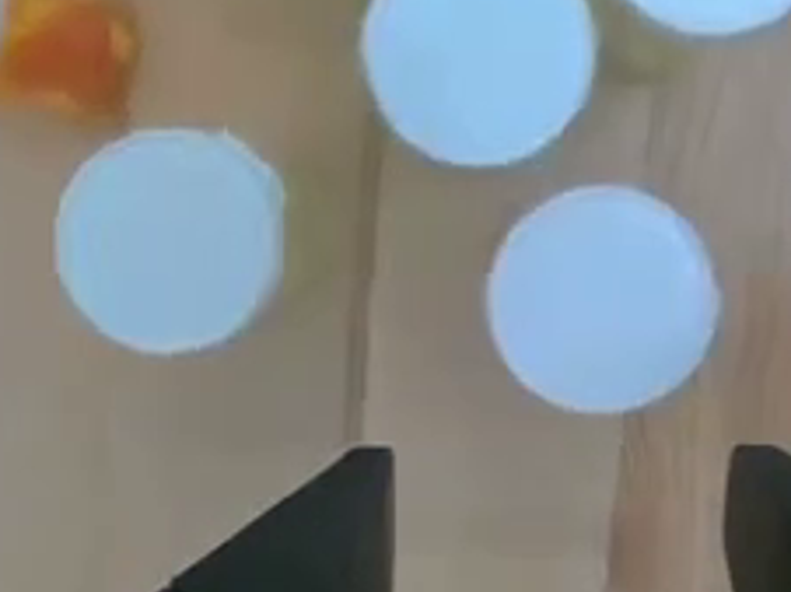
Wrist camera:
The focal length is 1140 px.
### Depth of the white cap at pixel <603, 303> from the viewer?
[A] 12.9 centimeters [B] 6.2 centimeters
[A]

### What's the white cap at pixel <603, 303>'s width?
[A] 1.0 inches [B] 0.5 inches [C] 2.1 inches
[A]

